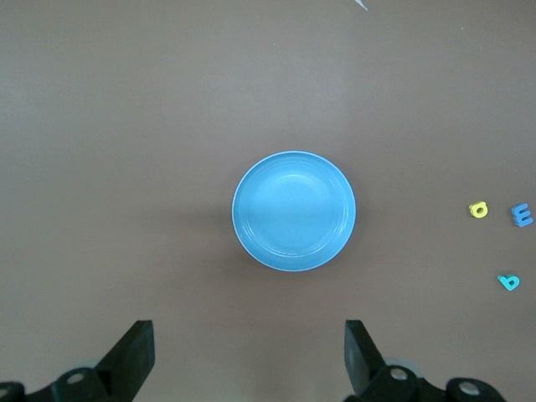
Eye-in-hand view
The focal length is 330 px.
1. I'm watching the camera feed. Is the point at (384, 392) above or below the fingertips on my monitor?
The point at (384, 392) appears below the fingertips in the frame.
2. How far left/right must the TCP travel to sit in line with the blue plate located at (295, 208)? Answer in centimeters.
Close to 5.0cm right.
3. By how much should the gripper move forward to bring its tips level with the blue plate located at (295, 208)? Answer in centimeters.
I'd say 37.3cm.
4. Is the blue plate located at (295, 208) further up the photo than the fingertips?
Yes.
